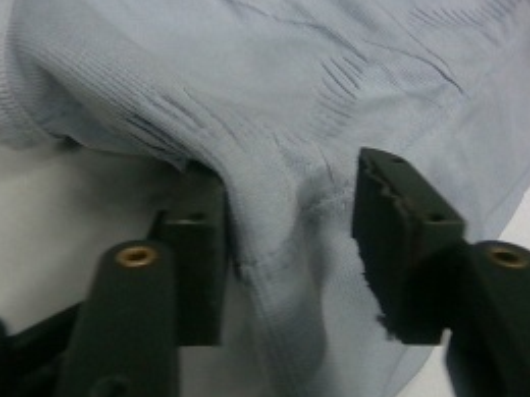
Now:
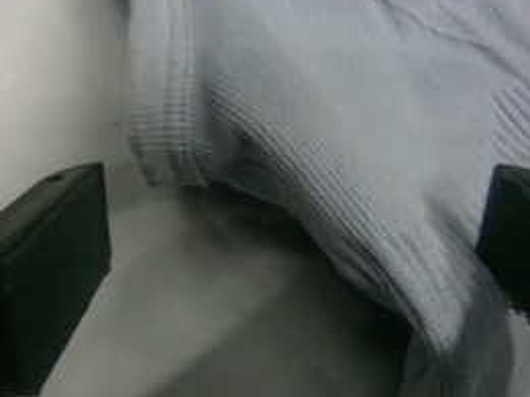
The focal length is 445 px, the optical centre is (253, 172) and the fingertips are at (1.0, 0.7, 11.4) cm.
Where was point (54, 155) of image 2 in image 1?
out of view
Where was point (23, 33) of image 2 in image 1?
out of view
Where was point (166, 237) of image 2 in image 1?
[46, 201]
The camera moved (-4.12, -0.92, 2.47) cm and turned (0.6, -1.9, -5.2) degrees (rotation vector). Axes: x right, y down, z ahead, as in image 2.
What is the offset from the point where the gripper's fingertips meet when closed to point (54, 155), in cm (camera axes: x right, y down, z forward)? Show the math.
Same point in image 1: out of view, so can't triangulate
Estimated depth: about 12.3 cm
Right of the camera = (x - centre x) * depth / focal length = (54 - 253) * 12.3 / 445 = -5.5 cm
Down from the camera = (y - centre y) * depth / focal length = (155 - 172) * 12.3 / 445 = -0.5 cm
Offset = (right, down, depth) - fingertips = (-5.5, -0.5, 12.3) - (1.0, 0.7, 11.4) = (-6.5, -1.2, 0.9) cm
Would the fingertips close on that exact spot? no
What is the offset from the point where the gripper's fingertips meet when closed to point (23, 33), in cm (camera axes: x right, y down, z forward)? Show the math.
Same point in image 1: out of view, so can't triangulate
Estimated depth: about 13.9 cm
Right of the camera = (x - centre x) * depth / focal length = (23 - 253) * 13.9 / 445 = -7.2 cm
Down from the camera = (y - centre y) * depth / focal length = (33 - 172) * 13.9 / 445 = -4.3 cm
Offset = (right, down, depth) - fingertips = (-7.2, -4.3, 13.9) - (1.0, 0.7, 11.4) = (-8.2, -5.0, 2.5) cm
Would the fingertips close on that exact spot? no
